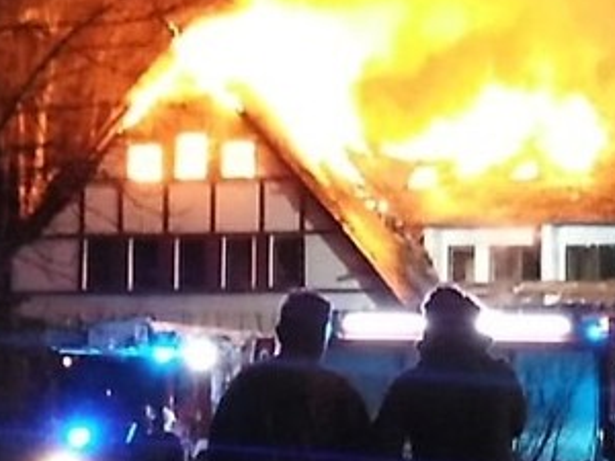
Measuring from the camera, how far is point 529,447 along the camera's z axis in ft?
53.3

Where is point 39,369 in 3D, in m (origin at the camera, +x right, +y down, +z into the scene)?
(-3.84, 2.01, 29.45)

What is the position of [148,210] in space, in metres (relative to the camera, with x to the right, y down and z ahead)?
(-3.27, -0.42, 42.02)

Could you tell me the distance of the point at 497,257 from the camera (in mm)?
48459

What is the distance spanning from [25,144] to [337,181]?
24655 mm

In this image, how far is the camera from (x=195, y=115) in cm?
3666

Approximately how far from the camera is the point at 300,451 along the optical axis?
785 cm

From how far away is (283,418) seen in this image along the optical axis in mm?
7890

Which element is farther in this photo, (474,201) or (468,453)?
(474,201)

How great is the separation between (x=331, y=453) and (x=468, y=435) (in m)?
0.56

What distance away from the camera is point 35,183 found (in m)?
20.5

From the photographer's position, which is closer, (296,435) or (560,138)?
(296,435)

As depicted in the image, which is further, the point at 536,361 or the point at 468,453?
the point at 536,361

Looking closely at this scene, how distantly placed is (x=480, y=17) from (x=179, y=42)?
931 inches

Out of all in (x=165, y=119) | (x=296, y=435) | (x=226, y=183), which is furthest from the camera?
(x=226, y=183)

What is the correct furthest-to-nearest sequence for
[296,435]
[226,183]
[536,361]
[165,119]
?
[226,183] > [165,119] > [536,361] > [296,435]

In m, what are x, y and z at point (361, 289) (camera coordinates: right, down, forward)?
(1.08, 1.18, 40.06)

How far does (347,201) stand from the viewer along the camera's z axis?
40.9 m

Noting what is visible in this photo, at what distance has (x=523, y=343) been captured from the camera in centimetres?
2046

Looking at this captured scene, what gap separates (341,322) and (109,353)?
4.92 meters

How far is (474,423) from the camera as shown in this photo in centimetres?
802

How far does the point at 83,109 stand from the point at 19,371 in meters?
13.6

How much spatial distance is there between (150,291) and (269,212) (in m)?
3.41
